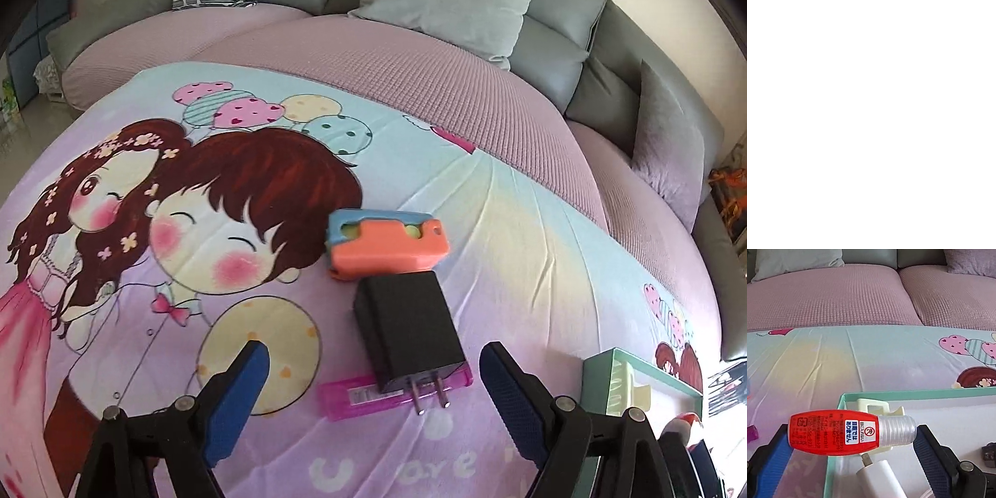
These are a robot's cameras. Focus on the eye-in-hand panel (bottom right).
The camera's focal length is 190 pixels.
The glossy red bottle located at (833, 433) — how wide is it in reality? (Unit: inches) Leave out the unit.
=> 1.0
